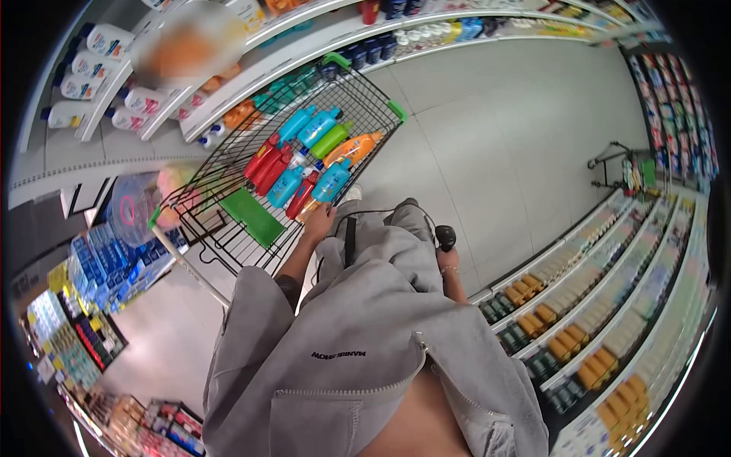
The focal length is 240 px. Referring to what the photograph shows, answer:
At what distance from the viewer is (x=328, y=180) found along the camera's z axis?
906 mm

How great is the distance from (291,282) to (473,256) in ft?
5.137

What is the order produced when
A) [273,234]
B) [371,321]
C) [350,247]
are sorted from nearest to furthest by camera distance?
[371,321] < [350,247] < [273,234]

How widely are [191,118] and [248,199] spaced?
1.776 feet

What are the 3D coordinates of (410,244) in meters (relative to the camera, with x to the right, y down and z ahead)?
(0.093, 0.027, 0.500)

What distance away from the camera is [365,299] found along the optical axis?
1.119 feet

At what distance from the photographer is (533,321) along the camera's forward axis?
1232 millimetres

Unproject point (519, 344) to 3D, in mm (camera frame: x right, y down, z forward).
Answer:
(1009, 738, 1181)

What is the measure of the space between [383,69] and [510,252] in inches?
66.15

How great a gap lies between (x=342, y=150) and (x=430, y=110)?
86.3 centimetres

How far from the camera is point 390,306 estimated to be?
35.0 centimetres

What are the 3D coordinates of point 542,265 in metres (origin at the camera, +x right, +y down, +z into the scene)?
(1.429, 0.273, 1.515)

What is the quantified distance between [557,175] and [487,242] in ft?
3.155

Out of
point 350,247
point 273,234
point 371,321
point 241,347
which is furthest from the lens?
point 273,234

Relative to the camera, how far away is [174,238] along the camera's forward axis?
91.9cm

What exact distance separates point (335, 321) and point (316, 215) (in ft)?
1.352

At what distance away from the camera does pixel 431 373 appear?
222 mm

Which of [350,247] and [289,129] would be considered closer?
[350,247]

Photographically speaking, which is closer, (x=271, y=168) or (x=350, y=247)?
(x=350, y=247)

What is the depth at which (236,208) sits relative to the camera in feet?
2.587

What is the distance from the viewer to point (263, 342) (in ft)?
0.758

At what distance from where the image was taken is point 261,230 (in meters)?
0.829
